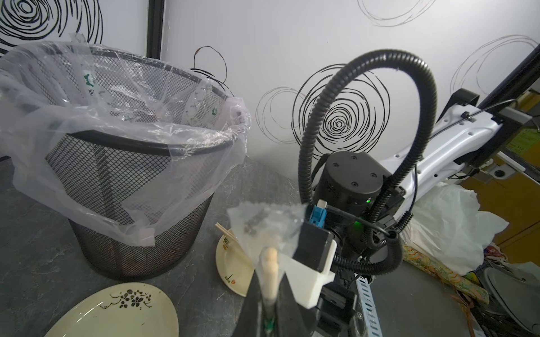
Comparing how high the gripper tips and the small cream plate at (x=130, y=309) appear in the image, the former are higher.
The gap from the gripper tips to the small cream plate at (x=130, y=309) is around 31cm.
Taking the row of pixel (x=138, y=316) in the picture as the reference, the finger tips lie above it.
